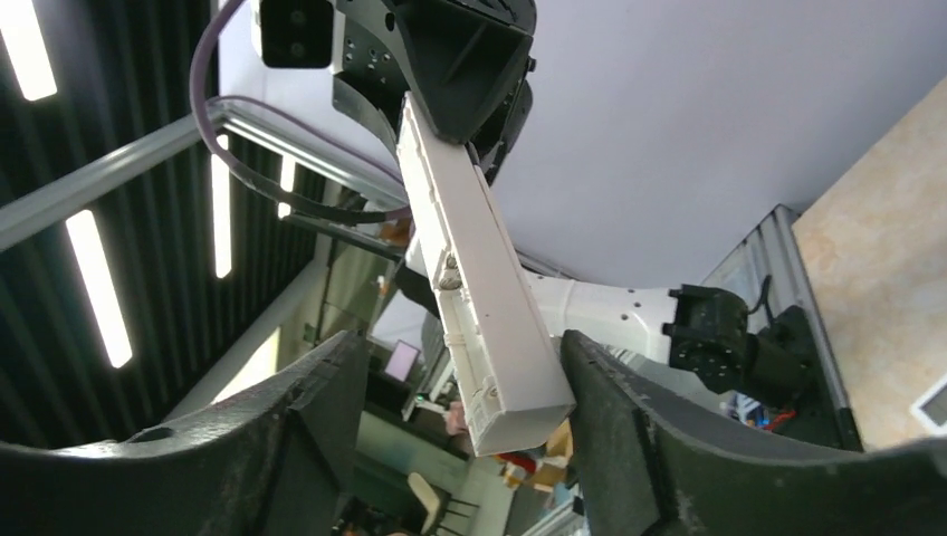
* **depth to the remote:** 14.4 cm
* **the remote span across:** 3.2 cm
